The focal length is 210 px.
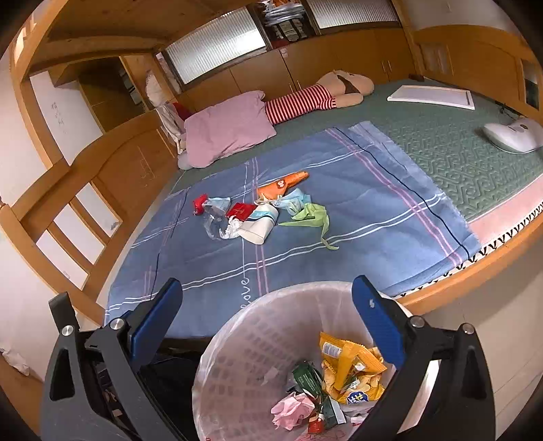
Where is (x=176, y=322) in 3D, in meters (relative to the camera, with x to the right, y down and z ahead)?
(-0.207, 0.225, 0.390)

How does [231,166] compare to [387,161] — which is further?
[231,166]

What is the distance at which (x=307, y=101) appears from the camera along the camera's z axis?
1069 millimetres

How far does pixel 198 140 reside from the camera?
105.1 cm

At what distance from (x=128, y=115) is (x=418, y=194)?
3.270m

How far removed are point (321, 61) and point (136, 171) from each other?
4.623 feet

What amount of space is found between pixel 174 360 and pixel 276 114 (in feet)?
3.996

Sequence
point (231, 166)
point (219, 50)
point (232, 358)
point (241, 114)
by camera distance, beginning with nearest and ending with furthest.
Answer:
1. point (232, 358)
2. point (231, 166)
3. point (241, 114)
4. point (219, 50)

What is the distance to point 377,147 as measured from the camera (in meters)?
0.559

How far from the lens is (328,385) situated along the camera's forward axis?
23.3 cm

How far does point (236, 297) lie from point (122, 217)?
2.274 ft

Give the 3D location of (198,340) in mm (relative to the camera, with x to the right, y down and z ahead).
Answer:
(-146, 241, 355)

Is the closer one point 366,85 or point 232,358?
point 232,358

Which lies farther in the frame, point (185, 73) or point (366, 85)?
point (185, 73)

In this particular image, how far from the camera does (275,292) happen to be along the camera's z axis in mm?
266

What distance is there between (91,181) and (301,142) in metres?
0.872

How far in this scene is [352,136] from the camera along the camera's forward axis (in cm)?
67.0

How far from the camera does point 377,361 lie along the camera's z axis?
19.4cm

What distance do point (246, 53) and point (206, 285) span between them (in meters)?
1.610

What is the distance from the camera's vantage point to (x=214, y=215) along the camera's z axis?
1.910ft

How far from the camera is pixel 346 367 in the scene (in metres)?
0.207

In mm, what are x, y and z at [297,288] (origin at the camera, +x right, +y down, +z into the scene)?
(33, 86, 257)

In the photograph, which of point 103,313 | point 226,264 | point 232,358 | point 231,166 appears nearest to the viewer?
point 232,358
